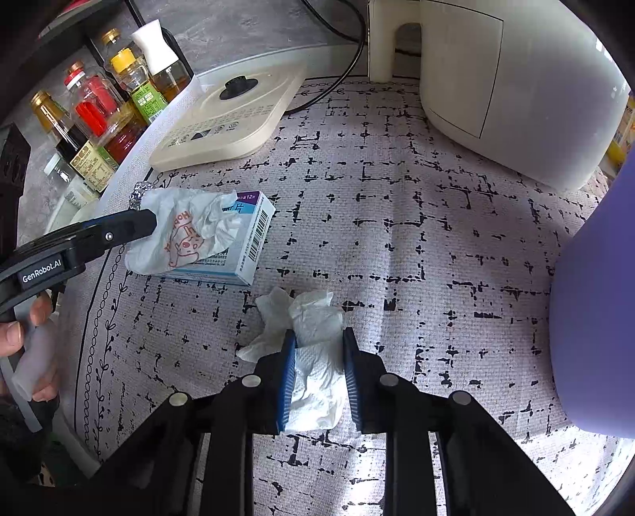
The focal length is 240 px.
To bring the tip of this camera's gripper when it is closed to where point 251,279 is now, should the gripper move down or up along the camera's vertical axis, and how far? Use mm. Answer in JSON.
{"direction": "up", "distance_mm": 32}

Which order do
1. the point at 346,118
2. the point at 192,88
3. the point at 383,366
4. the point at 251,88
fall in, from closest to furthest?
the point at 383,366 < the point at 346,118 < the point at 251,88 < the point at 192,88

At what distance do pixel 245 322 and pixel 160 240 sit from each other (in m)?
0.10

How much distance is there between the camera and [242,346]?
0.14 metres

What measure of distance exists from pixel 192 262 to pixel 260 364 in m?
0.09

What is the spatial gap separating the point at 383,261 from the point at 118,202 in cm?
32.1

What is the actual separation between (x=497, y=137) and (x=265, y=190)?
0.20 m

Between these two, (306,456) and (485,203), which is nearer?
(306,456)

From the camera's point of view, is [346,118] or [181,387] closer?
[181,387]

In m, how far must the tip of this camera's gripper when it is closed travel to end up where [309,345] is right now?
0.02

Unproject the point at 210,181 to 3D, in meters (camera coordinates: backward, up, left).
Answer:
(-0.214, 0.090, 0.107)

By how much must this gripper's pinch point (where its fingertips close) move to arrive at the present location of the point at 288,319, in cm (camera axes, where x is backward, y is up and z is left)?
(-0.7, 1.0, 1.7)

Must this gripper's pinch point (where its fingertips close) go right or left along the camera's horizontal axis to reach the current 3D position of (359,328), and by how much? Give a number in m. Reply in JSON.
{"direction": "right", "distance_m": 0.023}

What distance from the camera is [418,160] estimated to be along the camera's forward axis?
174 millimetres

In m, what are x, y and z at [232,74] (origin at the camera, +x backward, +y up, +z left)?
(-0.292, 0.336, 0.144)

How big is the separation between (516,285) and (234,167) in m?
0.26

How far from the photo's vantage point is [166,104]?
0.869ft

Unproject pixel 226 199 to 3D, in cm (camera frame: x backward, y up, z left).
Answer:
(-15.0, 4.8, 6.1)

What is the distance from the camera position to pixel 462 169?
166 mm

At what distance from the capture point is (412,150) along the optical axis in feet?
0.59

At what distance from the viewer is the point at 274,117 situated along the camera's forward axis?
20.3 centimetres

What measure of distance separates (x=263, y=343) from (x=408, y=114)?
252 mm

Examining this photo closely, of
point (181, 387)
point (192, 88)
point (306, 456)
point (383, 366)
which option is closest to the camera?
point (383, 366)

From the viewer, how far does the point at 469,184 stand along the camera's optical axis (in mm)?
159

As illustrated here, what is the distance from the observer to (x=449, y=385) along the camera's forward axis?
11.1 cm

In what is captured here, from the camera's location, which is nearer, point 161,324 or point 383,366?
point 383,366

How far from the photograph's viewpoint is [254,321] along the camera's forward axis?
0.15m
